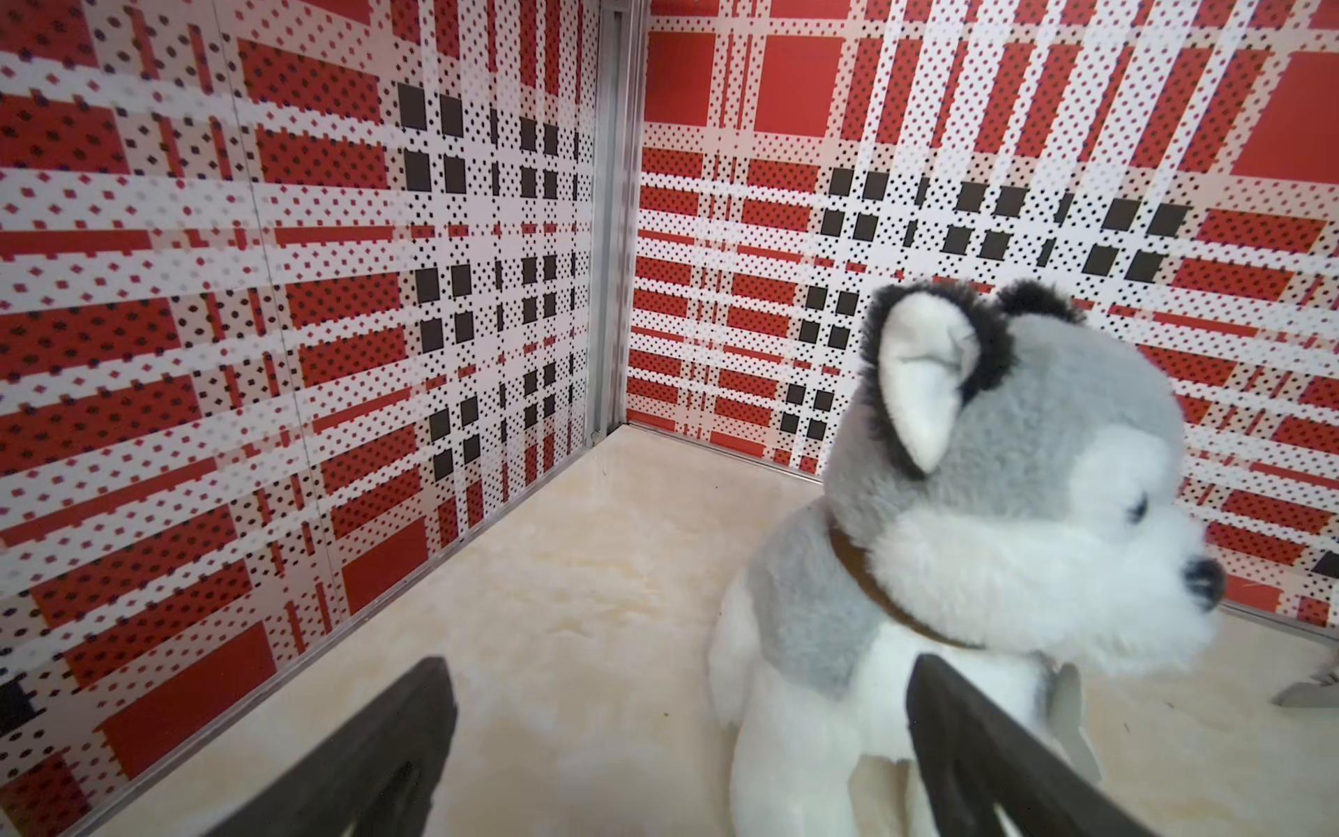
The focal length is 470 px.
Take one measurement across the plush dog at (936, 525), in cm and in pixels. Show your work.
Actual span ≈ 21.3 cm
Edge pixels: (712, 642), (1176, 402)
Apparent span = √((1176 − 712)² + (642 − 402)²) = 522 px
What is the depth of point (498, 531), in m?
0.365
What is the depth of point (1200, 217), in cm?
36.2
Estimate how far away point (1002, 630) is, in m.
0.144
